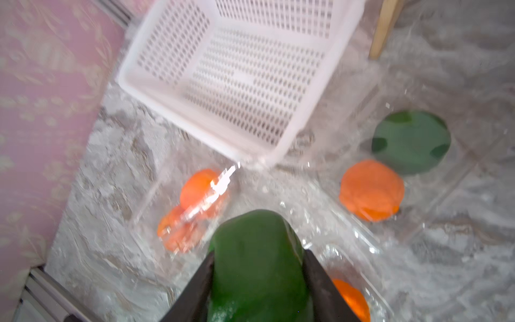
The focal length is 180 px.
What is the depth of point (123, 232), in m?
0.39
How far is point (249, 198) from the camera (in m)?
0.31
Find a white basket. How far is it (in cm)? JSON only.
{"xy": [229, 65], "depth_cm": 37.7}
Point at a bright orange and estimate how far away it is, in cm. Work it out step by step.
Pixel: (372, 186)
Endpoints: (356, 215), (387, 167)
Size in pixels = √((387 − 356)² + (215 − 167)²) = 57 px
Physical size ≈ 6.0 cm
Distance from the camera = focal length × physical size / size in pixels = 180 × 6.0 / 57 = 18.9 cm
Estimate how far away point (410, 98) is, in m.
0.25
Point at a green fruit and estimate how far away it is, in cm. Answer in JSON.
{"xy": [260, 291], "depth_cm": 7.1}
